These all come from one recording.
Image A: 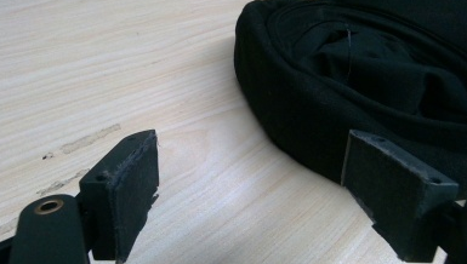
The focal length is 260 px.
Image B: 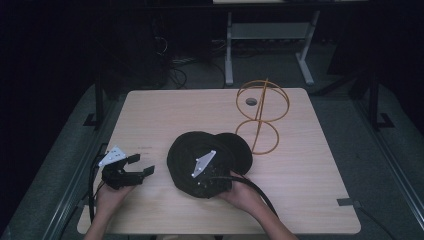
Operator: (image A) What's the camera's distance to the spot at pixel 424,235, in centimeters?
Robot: The camera sees the spot at pixel 424,235 at a depth of 7.0cm.
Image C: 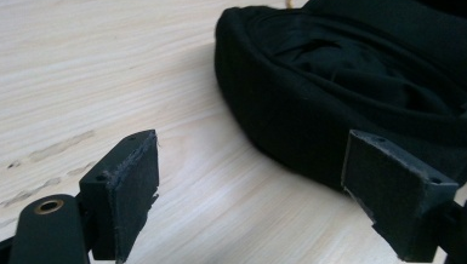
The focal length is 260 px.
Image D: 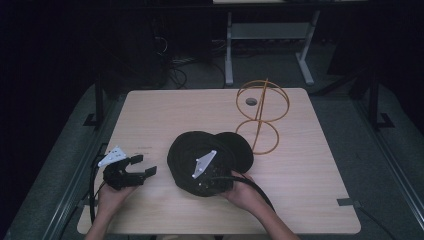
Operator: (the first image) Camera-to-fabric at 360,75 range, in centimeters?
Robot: The distance from the camera to the fabric at 360,75 is 19.2cm.
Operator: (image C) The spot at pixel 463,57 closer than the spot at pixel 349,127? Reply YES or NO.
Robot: NO
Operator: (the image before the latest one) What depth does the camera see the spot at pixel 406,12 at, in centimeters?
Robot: Looking through the camera, the spot at pixel 406,12 is about 26.3cm away.
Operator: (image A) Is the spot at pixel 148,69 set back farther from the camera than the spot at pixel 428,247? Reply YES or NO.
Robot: YES
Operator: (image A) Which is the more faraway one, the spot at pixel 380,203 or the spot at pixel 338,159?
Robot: Of the spot at pixel 380,203 and the spot at pixel 338,159, the one with the larger depth is the spot at pixel 338,159.
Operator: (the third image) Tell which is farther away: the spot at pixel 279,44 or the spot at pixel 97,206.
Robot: Of the spot at pixel 279,44 and the spot at pixel 97,206, the one sitting further away is the spot at pixel 279,44.
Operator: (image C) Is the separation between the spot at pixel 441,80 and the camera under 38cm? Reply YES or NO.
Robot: YES
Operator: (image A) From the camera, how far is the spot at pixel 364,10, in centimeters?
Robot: The spot at pixel 364,10 appears at a camera distance of 26.6cm.
